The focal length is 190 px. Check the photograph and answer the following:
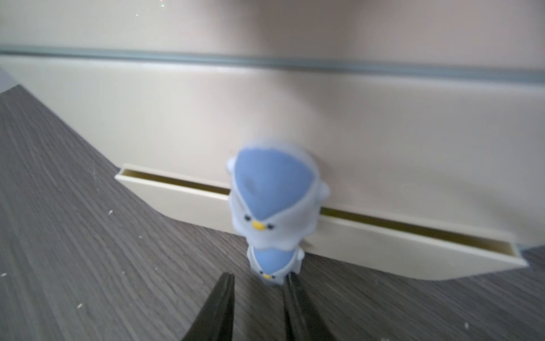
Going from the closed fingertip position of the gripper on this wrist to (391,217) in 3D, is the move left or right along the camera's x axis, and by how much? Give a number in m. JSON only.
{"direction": "right", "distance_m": 0.046}

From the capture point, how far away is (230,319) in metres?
0.07

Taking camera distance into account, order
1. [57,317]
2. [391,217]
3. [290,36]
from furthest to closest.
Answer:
1. [57,317]
2. [391,217]
3. [290,36]

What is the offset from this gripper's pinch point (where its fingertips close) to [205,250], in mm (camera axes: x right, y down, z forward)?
(-40, -1, 33)

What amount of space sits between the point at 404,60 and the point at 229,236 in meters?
0.12

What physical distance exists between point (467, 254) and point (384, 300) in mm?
52

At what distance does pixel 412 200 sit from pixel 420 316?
0.264 feet

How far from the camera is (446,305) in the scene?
10.1 centimetres

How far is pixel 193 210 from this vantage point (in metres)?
0.11

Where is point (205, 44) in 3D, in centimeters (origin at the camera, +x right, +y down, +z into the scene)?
(-1.3, -2.6, 4.2)

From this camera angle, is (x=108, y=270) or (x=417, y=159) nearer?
(x=417, y=159)

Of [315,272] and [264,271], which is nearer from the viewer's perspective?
[264,271]

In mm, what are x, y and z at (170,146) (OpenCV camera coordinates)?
(-34, -8, 70)

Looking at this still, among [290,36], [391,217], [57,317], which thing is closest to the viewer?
[290,36]

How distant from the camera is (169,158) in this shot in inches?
3.01

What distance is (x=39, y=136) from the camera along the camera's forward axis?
0.21 meters

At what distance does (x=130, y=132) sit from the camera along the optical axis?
2.73 inches

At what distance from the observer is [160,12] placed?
0.128ft

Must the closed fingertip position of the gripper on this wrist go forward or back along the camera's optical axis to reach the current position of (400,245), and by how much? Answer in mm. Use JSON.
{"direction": "back", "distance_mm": 18}

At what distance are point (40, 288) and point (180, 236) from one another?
9.5cm

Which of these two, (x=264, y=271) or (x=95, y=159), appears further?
(x=95, y=159)

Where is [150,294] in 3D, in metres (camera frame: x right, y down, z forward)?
(-0.071, 0.071, 0.118)

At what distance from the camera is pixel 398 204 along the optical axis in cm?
6.3

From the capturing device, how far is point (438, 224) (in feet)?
0.22

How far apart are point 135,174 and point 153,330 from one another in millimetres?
84

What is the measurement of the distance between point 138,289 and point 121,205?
66mm

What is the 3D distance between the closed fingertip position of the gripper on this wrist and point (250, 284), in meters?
0.02
